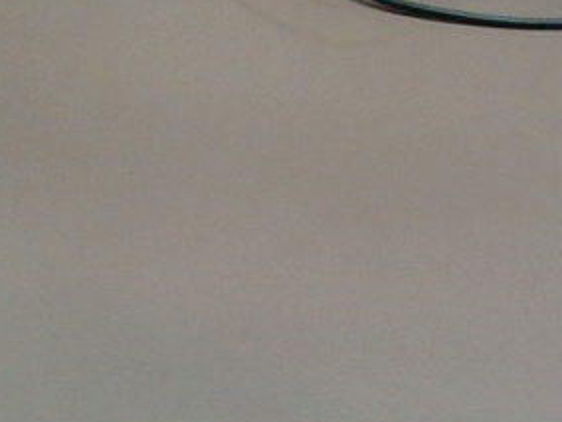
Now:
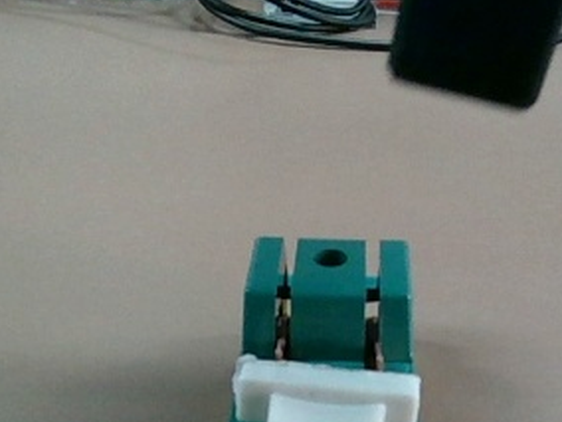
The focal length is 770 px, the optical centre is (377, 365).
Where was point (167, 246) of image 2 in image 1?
[279, 348]
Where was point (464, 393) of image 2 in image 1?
out of view
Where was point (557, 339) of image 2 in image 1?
out of view
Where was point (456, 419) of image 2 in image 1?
out of view
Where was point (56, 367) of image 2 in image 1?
out of view
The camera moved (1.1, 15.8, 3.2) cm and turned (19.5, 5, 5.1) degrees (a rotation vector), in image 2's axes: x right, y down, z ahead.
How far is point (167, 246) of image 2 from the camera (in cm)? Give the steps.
Same point in image 1: (279, 348)
Lens distortion: small
Corrected for the turn = (279, 348) rotated by (-19.5, -5, -5.1) degrees = (213, 633)
Disparity in y = 633 − 246 = 387 px
Pixels from centre = 633 − 365 = 268 px
Depth = (focal length × move down − pixels from centre × move ahead) / disparity = (770 × 15.8 − 268 × 3.2) / 387 = (12166 − 857.6) / 387 = 11308.4 / 387 = 29.2 cm
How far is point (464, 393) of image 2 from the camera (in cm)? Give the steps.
Same point in image 1: out of view, so can't triangulate
Depth ≈ 23.1 cm
